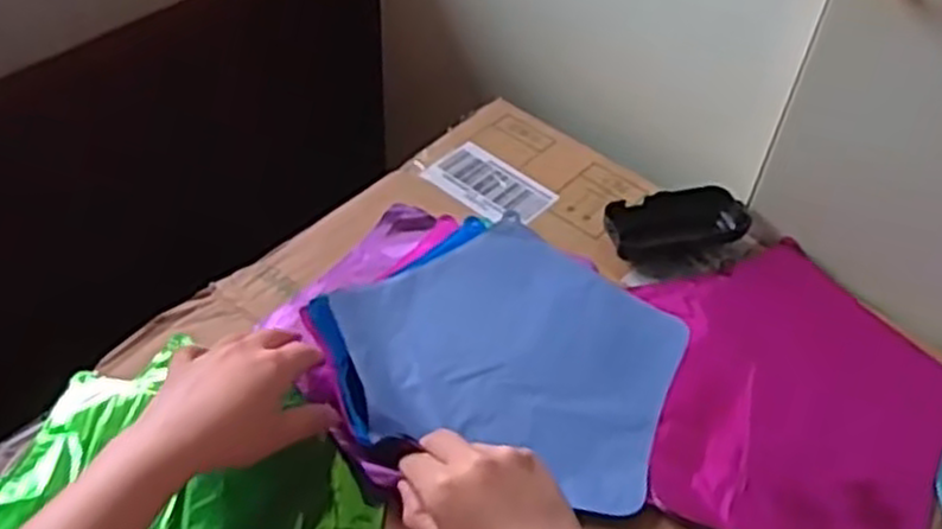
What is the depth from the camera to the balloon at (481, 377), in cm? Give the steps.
Edges: (312, 303), (661, 415)
Actual span across the line of sight ≈ 25.3 cm
Span in the image = √((661 - 312)² + (415 - 303)²) = 367 px
Focal length ≈ 890 px
Distance = focal length · actual span / span in the image = 890 · 25.3 / 367 = 61.4 cm
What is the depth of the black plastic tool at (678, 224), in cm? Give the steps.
Edges: (609, 236), (746, 207)
Actual span across the line of sight ≈ 11.1 cm
Span in the image = √((746 - 609)² + (236 - 207)²) = 140 px
Distance = focal length · actual span / span in the image = 890 · 11.1 / 140 = 70.6 cm
